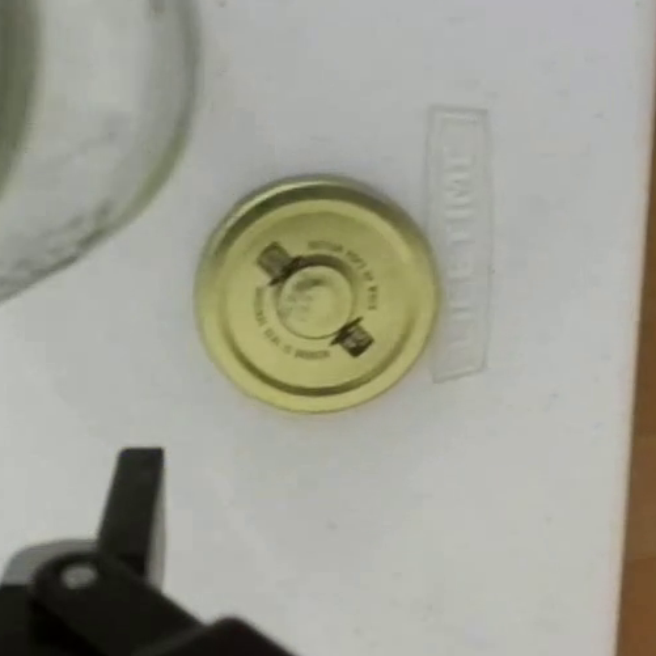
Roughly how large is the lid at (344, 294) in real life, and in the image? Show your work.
True size ≈ 6.5 cm
Endpoints: (197, 294), (436, 294)
Size in pixels = 436 - 197 = 239 px
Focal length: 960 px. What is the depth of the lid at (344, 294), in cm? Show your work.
Depth = focal length * true size / size in pixels = 960 * 6.5 / 239 = 26.1 cm
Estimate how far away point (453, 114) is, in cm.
25.2
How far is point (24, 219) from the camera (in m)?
0.259
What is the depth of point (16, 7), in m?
0.241
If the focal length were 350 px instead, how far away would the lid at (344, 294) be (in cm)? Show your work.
Depth = focal length * true size / size in pixels = 350 * 6.5 / 239 = 9.5 cm
